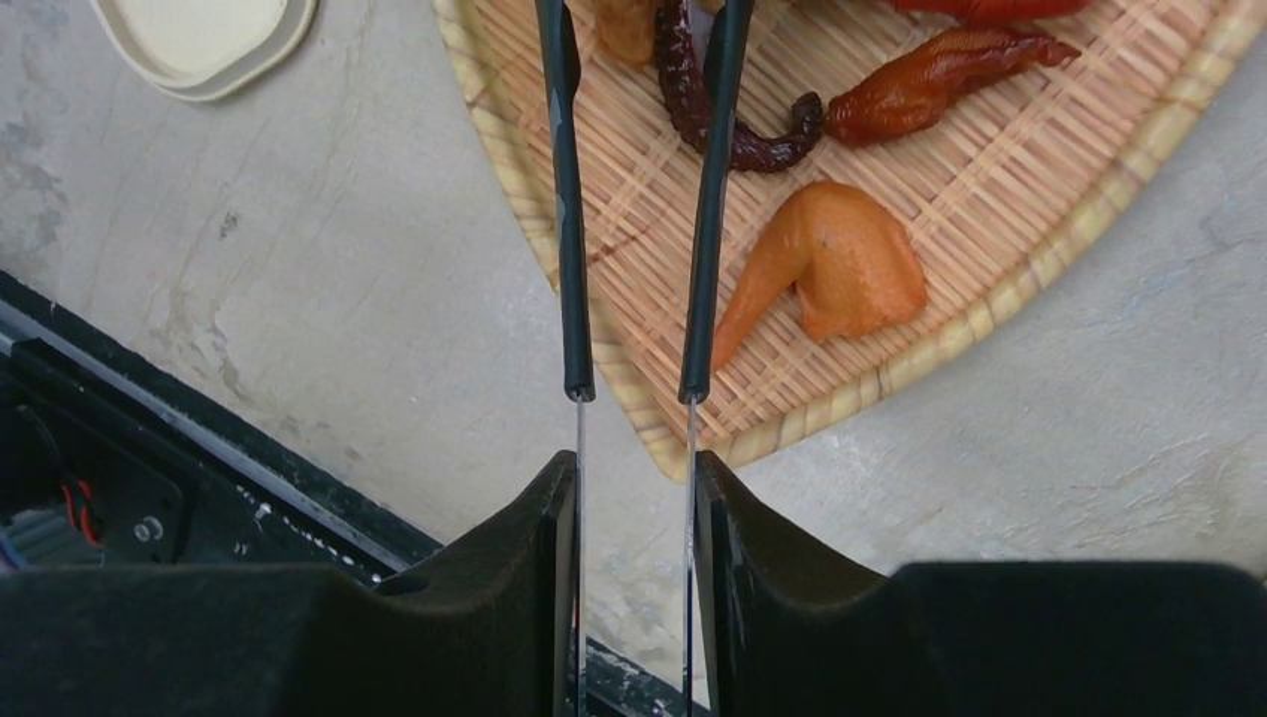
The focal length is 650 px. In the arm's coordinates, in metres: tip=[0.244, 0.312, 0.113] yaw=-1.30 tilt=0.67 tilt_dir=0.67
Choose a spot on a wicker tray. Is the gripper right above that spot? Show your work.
Wicker tray: pixel (1009, 185)
Spot straight below the gripper: (700, 406)
Offset right in the picture ≈ 0.087 m
Offset up in the picture ≈ 0.069 m
Picture right, in the arm's axes = (cos(yaw), sin(yaw)) = (cos(-1.30), sin(-1.30)) = (0.267, -0.964)
Picture up, in the arm's axes = (-sin(yaw), cos(yaw)) = (0.964, 0.267)
Move = offset right * picture right + offset up * picture up = 0.087 * (0.267, -0.964) + 0.069 * (0.964, 0.267) = (0.090, -0.065) m
New position = tip + move = (0.244, 0.312) + (0.090, -0.065) = (0.334, 0.247) m
Length of the move = sqrt(0.090^2 + (-0.065)^2) = 0.111 m
Lined up (within 0.02 m)? 0.111 >= 0.02, so no
